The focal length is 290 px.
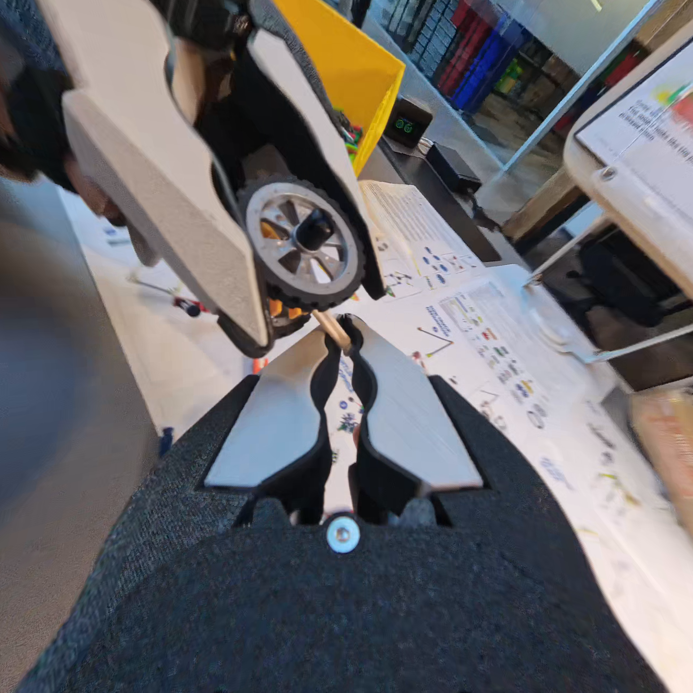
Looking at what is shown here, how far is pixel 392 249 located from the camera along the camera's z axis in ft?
1.158

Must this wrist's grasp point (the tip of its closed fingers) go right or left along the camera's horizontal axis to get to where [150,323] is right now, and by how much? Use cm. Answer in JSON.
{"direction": "left", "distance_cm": 13.0}

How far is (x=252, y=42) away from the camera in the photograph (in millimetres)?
97

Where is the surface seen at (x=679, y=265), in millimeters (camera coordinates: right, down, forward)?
(306, -74, 267)

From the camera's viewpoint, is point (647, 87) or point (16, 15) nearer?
point (16, 15)

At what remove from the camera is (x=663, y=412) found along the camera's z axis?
1.178ft

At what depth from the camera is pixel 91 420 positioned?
0.510 ft

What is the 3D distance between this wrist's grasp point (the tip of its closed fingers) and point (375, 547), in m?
0.114

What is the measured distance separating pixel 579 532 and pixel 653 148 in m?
0.360

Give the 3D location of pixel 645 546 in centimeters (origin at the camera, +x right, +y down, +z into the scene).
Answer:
(28.1, 18.8, 27.3)

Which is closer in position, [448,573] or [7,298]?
[448,573]

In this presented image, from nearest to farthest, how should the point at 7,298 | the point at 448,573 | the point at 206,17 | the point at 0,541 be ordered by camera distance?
the point at 448,573, the point at 206,17, the point at 0,541, the point at 7,298

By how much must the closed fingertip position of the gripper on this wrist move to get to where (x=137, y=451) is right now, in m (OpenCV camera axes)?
(-0.113, 0.071, 0.005)

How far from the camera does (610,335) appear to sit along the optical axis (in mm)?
2236

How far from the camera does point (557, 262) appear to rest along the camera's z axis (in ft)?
8.542

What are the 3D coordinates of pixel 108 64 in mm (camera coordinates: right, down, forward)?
(-51, -61, 63)

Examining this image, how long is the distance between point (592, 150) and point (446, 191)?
0.250 m

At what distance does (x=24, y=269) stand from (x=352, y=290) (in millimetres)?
216

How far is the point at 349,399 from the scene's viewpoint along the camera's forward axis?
0.226 meters

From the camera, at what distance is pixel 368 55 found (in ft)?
1.352

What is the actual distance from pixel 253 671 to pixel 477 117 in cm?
562.7

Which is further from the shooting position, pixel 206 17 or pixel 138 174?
pixel 206 17

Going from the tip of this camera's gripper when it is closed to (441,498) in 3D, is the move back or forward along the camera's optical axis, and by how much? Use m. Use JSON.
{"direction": "back", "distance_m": 0.091}

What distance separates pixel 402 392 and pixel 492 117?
20.157 ft

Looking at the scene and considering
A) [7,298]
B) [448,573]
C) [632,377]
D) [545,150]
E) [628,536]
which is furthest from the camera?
[545,150]

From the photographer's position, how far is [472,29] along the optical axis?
11.980ft

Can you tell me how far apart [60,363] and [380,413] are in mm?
187
